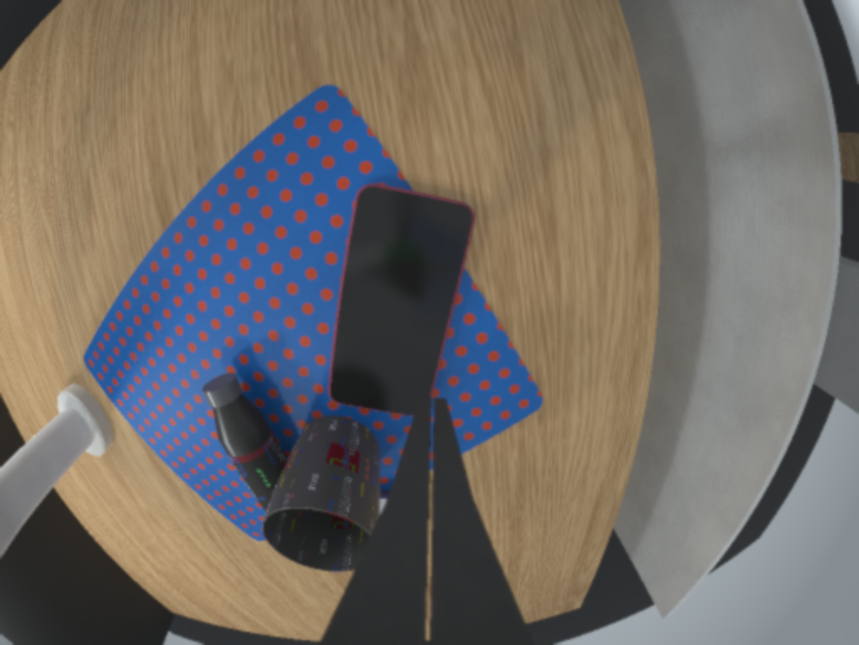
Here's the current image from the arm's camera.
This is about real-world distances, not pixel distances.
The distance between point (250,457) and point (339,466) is 3.1 inches.
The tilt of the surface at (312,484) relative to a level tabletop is 89 deg.
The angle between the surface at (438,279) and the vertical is 90 deg.
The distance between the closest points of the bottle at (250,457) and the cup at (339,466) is 0.3 inches.
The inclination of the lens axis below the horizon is 70 deg.
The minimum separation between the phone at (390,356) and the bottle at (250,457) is 2.3 inches.
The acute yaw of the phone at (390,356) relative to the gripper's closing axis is 78 deg.
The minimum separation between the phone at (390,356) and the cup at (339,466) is 0.6 inches.
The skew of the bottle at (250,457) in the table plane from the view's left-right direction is 78 deg.
